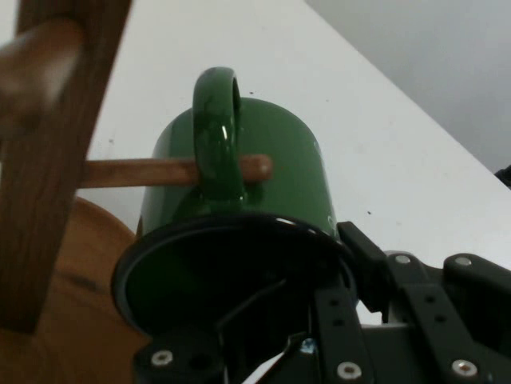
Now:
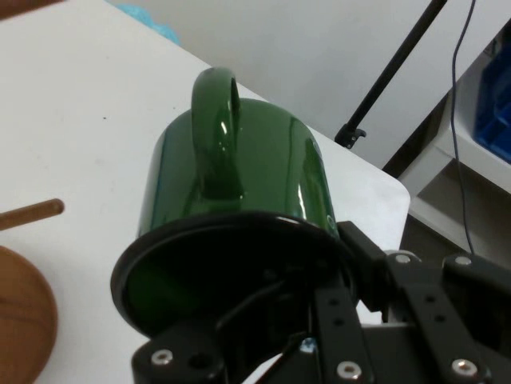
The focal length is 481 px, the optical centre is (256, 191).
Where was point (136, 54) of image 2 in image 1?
[293, 25]
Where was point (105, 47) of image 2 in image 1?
[262, 11]
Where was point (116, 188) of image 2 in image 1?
hidden
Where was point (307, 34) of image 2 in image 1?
[475, 50]
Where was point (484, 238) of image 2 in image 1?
out of view
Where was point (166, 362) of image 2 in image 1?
on the gripper
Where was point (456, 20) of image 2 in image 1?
out of view
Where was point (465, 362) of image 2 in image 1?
on the gripper
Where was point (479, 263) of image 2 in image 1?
on the gripper
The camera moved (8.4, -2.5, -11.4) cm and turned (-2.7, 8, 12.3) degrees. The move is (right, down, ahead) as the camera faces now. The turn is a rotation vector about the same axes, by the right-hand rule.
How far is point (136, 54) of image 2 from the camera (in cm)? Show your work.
Same point in image 1: (293, 25)
Lens distortion: small
Corrected for the turn = (293, 25) rotated by (2.7, -8, -12.3) degrees = (187, 2)
Shift in y = 2 - 54 = -52 px
Pixels from centre = 2 - 191 = -189 px
Depth = (focal length * move down - pixels from centre * move ahead) / shift = (481 * (-2.5) - (-189) * (-11.4)) / (-52) = (-1202.5 - 2154.6) / (-52) = -3357.1 / (-52) = 64.6 cm
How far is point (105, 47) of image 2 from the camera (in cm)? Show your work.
Same point in image 1: (262, 11)
Lens distortion: small
Corrected for the turn = (262, 11) rotated by (2.7, -8, -12.3) degrees = (152, -8)
Shift in y = -8 - 47 = -55 px
Pixels from centre = -8 - 191 = -199 px
Depth = (focal length * move down - pixels from centre * move ahead) / shift = (481 * (-2.5) - (-199) * (-11.4)) / (-55) = (-1202.5 - 2268.6) / (-55) = -3471.1 / (-55) = 63.1 cm
